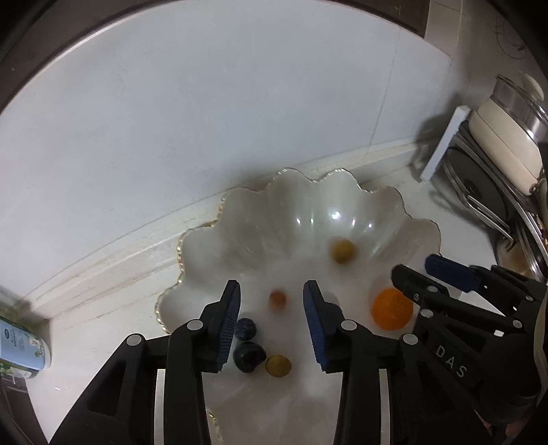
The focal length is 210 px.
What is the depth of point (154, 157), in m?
0.14
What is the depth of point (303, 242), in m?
0.24
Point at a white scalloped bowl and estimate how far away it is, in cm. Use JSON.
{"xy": [206, 246], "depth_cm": 18.7}
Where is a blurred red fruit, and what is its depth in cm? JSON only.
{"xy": [277, 299], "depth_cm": 20.9}
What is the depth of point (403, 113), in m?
0.23
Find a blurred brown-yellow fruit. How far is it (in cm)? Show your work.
Position in the image: (343, 251)
Opposite edges: (337, 263), (348, 240)
Size in the image = √((348 - 337)² + (263 - 240)²) = 25 px
True size ≈ 2.9 cm
Distance = focal length · true size / size in the image = 210 · 2.9 / 25 = 24.4 cm
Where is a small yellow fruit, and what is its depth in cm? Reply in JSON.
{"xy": [278, 365], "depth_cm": 15.7}
